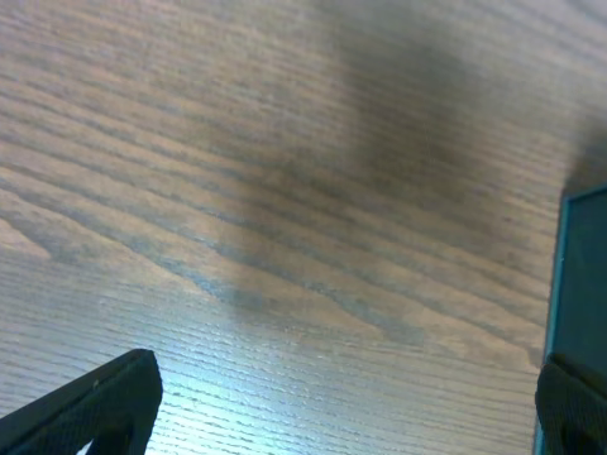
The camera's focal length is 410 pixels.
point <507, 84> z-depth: 22.6cm
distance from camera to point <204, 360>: 19.6cm
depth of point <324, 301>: 20.3cm
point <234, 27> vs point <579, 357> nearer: point <579, 357>
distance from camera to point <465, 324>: 20.5cm
